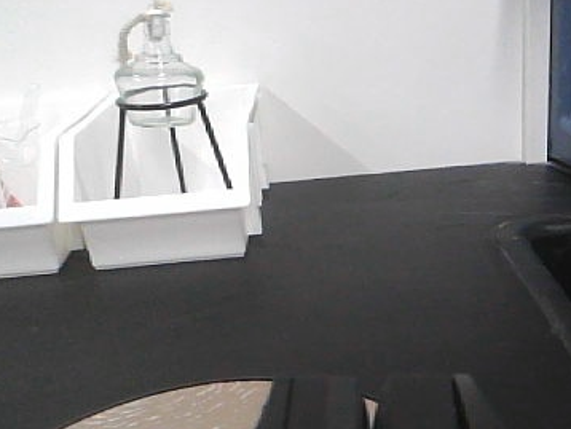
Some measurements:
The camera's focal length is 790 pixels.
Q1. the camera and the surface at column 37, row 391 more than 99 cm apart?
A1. No.

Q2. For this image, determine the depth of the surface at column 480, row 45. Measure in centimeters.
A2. Estimated at 83.1 cm.

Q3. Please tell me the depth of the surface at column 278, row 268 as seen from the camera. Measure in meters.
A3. Its depth is about 0.657 m.

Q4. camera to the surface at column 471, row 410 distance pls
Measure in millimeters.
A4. About 104 mm from the camera.

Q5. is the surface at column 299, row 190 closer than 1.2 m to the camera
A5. Yes.

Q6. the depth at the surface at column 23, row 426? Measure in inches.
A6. About 19.0 in from the camera.

